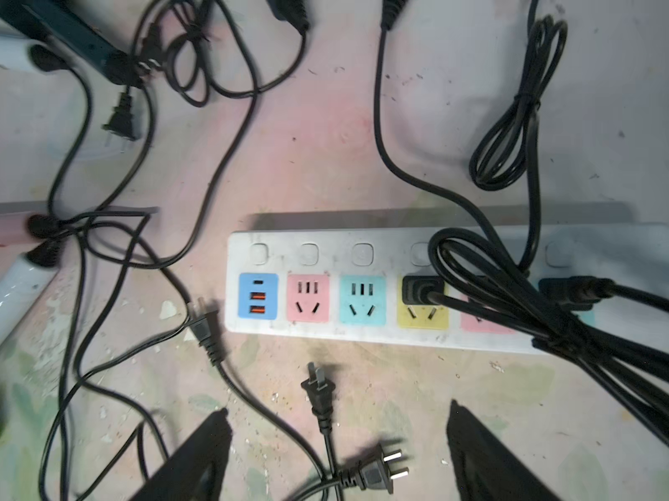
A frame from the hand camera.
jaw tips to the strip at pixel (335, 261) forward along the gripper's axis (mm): 126
